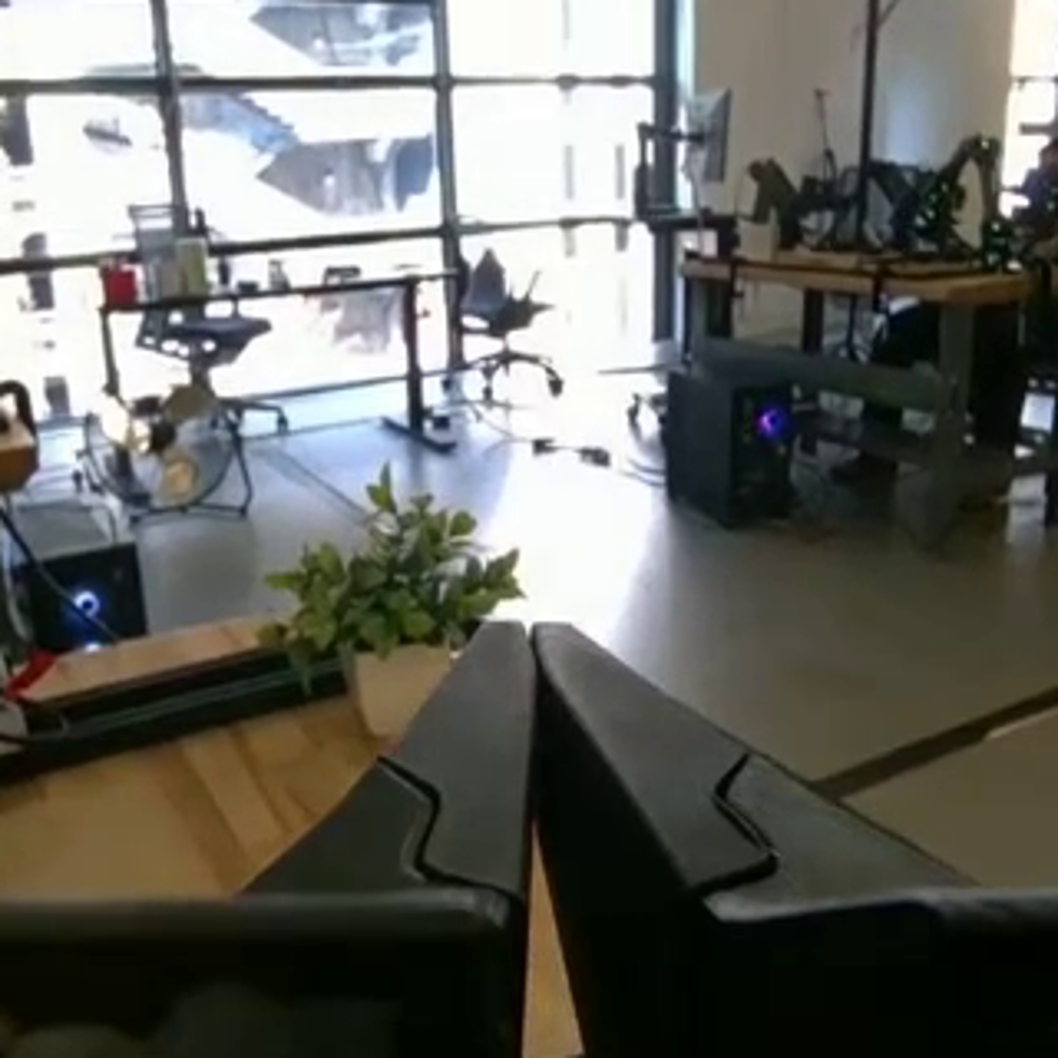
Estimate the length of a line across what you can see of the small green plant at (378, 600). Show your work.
Actual size ~ 14.0 cm
Edge pixels: (319, 656), (468, 516)
Apparent size = sqrt((468 - 319)**2 + (656 - 516)**2) = 204 px
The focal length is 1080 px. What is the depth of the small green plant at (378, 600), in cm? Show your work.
Distance from the camera = focal length * actual size / apparent size = 1080 * 14.0 / 204 = 74.1 cm
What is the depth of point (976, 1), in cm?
388.3
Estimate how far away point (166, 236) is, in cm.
454.0
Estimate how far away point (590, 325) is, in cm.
544.3
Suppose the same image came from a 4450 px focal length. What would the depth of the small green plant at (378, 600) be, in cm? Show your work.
Distance from the camera = focal length * actual size / apparent size = 4450 * 14.0 / 204 = 305.4 cm
